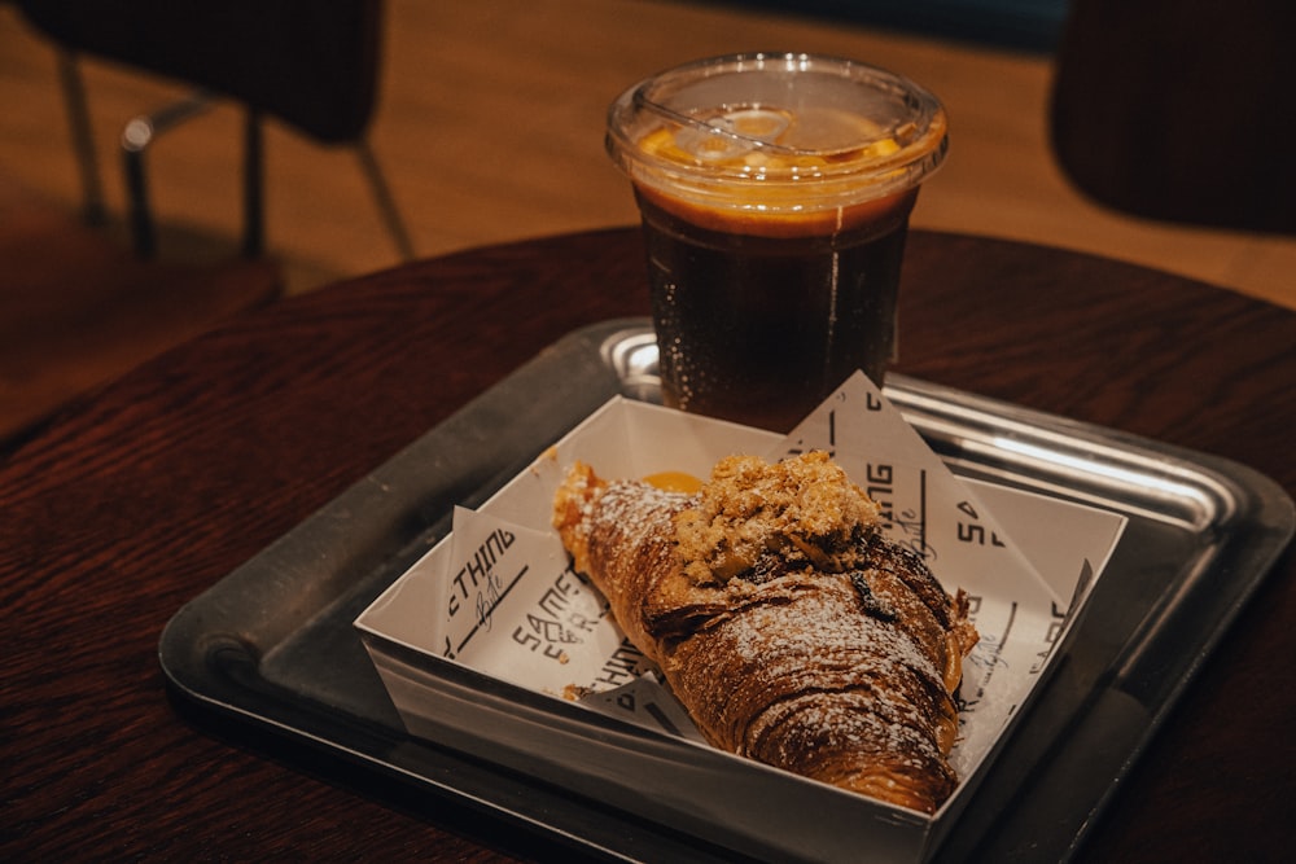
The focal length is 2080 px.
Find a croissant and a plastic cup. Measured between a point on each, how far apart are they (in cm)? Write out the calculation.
Croissant: pixel (783, 619), depth ≈ 52.3 cm
Plastic cup: pixel (773, 222), depth ≈ 58.6 cm
Gap in the image plane ≈ 10.6 cm
Depth gap = 58.6 - 52.3 = 6.3 cm
Distance = sqrt(gap in the image plane^2 + depth gap^2) = sqrt(10.6^2 + 6.3^2) = 12.3 cm
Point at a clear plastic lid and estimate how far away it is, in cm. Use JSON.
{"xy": [778, 134], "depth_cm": 60.8}
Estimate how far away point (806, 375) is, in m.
0.619
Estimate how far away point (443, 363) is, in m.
0.697
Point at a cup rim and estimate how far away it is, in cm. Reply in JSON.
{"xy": [774, 179], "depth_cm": 57.7}
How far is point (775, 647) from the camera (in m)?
0.517
